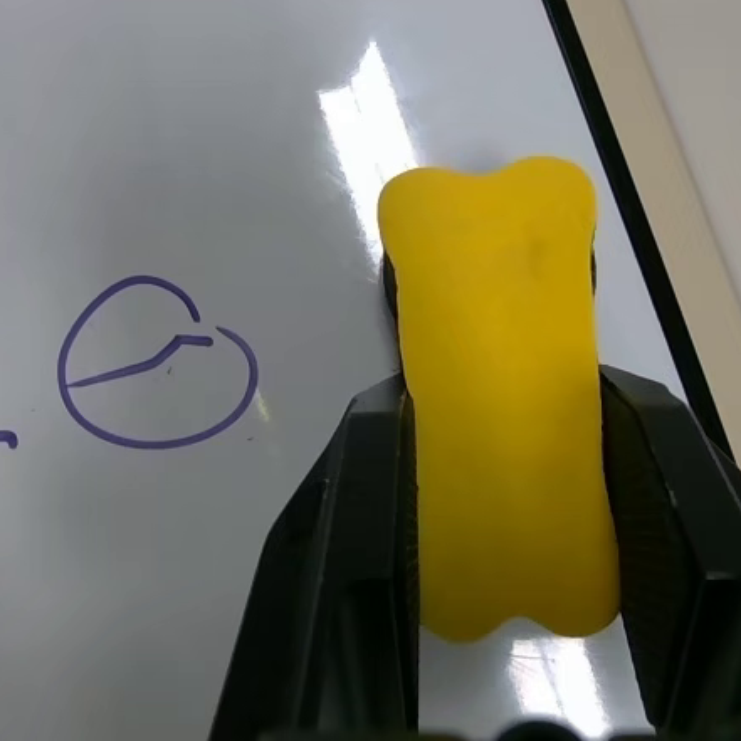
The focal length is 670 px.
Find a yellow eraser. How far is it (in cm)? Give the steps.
Position in the image: (501, 388)
Edge pixels: (484, 173), (514, 618)
Size in the image = sqrt((514 - 484)^2 + (618 - 173)^2) = 446 px
Real size: about 6.2 cm
Distance = focal length * real size / size in the image = 670 * 6.2 / 446 = 9.3 cm
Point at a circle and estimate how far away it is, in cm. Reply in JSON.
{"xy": [158, 362], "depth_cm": 11.9}
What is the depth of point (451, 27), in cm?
13.3
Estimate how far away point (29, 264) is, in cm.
11.9
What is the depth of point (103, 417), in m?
0.12
